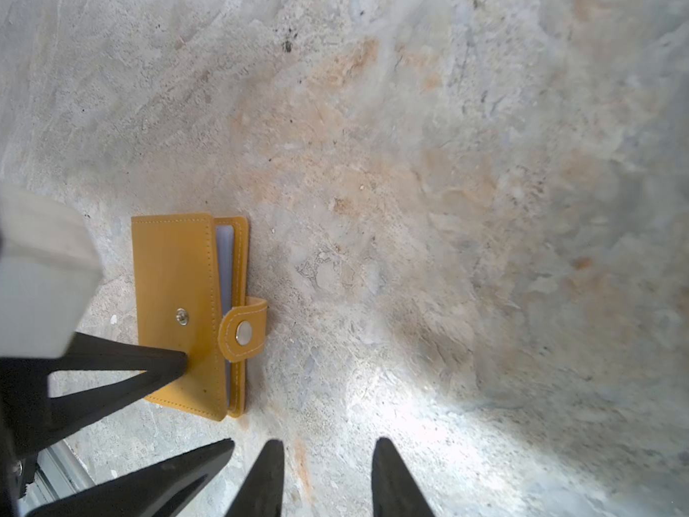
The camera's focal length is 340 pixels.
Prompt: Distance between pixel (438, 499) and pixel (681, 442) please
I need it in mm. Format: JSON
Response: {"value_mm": 82}

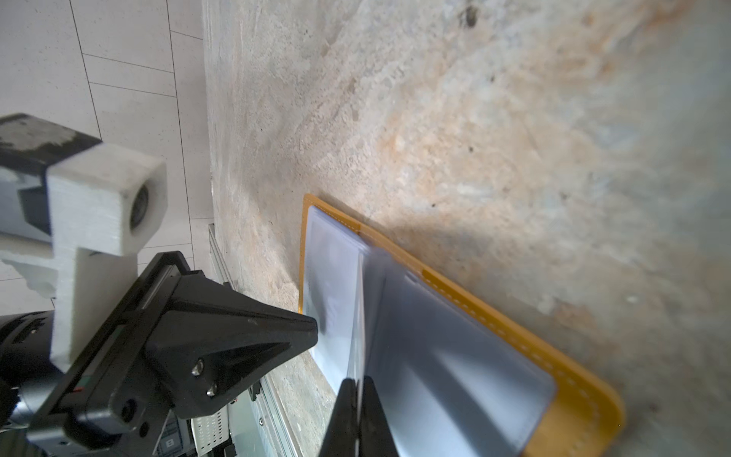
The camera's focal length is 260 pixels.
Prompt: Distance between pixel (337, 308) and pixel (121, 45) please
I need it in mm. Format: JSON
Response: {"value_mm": 604}

